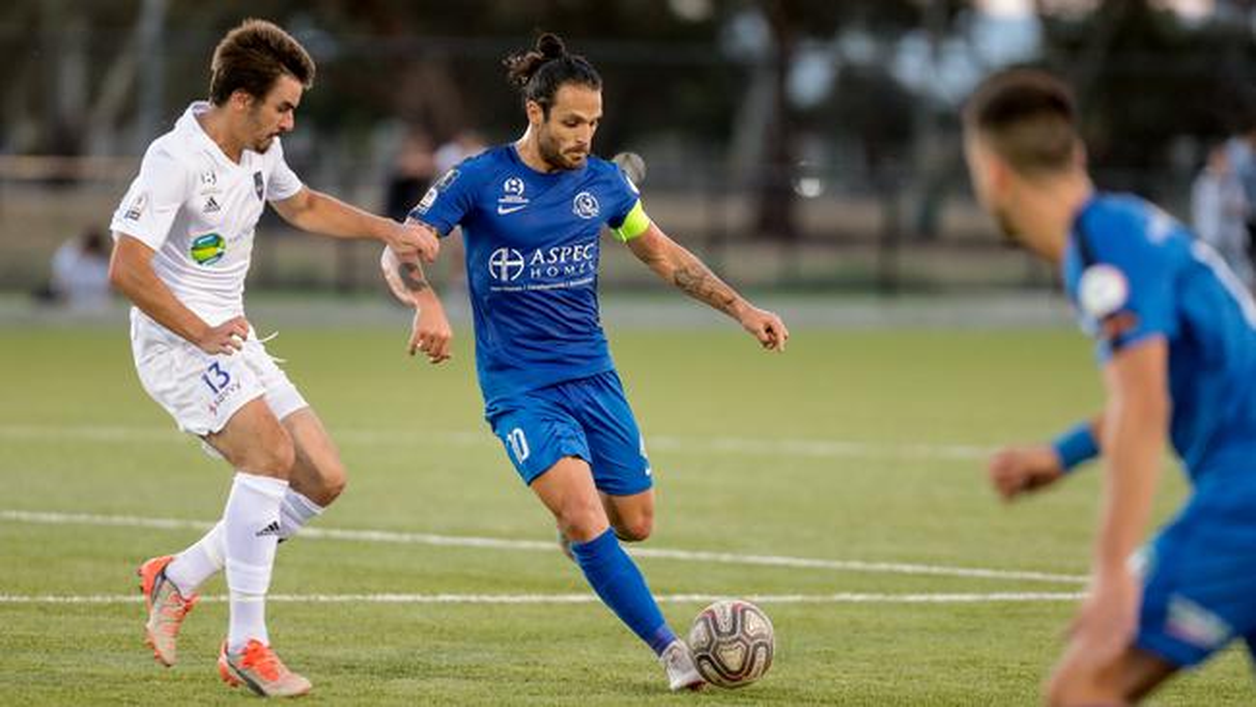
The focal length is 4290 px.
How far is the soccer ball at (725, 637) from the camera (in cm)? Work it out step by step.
Edges: (731, 598), (731, 688)
Real span ≈ 30.7 cm
Apparent span = 688 - 598 = 90 px
Depth = focal length × real span / apparent span = 4290 × 30.7 / 90 = 1463.4 cm
